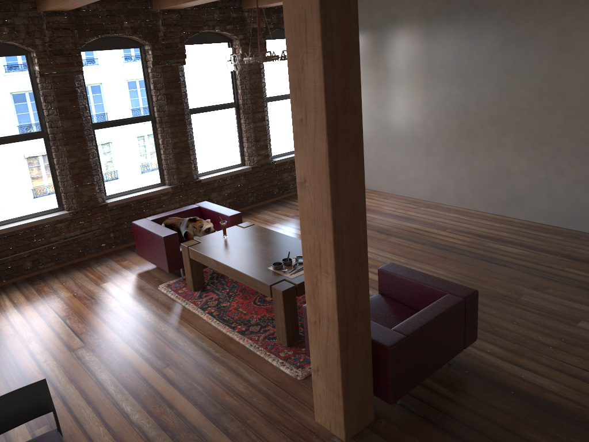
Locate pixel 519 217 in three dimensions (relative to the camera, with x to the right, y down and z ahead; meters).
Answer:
(3.10, 0.28, 7.04)

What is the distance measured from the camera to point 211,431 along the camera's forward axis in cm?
352

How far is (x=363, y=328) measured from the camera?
3251mm

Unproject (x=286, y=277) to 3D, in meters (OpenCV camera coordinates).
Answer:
(-0.07, 0.71, 4.52)

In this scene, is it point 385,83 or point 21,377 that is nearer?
point 21,377

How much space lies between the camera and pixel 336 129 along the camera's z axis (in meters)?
2.80

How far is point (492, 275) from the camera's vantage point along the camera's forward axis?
5.45 m

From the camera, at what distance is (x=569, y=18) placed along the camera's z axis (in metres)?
5.97

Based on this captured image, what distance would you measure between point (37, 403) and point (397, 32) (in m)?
6.98

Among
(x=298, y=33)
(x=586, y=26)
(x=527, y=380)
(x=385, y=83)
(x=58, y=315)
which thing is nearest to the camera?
(x=298, y=33)

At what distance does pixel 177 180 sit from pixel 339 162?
5119mm

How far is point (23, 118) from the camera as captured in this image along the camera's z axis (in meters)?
6.26

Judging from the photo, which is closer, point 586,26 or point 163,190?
point 586,26

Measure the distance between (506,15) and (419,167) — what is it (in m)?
2.55

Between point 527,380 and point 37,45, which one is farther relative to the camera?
point 37,45

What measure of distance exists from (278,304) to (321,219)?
1633 mm

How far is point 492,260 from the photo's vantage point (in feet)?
19.1

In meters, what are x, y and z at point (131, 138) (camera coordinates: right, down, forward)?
(-2.29, -0.82, 7.17)

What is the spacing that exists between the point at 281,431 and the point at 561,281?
11.1 feet

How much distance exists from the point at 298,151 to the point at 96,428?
2490 mm

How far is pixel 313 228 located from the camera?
304cm

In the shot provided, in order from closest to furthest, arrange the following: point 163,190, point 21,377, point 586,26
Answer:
point 21,377
point 586,26
point 163,190

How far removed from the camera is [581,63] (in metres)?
5.98
